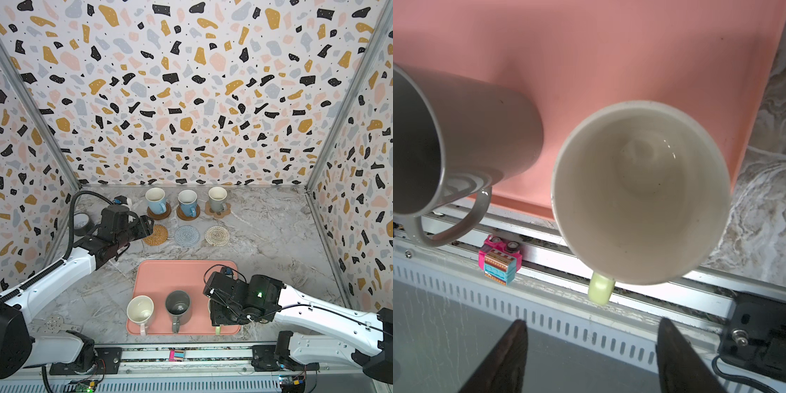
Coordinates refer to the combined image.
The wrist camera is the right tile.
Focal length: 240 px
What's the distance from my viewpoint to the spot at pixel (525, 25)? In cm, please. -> 20.2cm or so.
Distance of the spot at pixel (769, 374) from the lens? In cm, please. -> Around 21.6cm.
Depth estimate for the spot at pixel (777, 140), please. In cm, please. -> About 17.5cm from the camera.
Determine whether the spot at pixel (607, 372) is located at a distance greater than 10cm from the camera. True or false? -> True
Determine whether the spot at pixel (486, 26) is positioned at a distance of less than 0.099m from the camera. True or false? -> False
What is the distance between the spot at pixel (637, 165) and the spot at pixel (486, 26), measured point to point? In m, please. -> That's roughly 0.176m.
